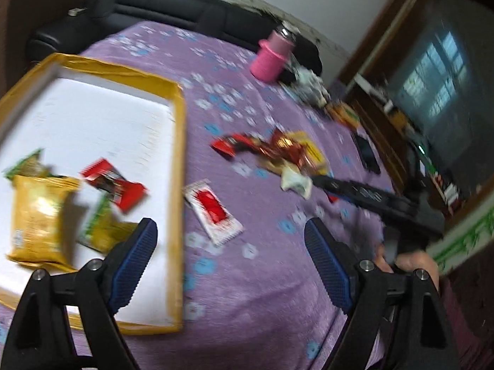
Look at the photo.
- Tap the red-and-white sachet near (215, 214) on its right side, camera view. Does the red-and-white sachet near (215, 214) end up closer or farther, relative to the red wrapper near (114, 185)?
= closer
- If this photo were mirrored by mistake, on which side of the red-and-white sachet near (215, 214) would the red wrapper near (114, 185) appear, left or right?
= right
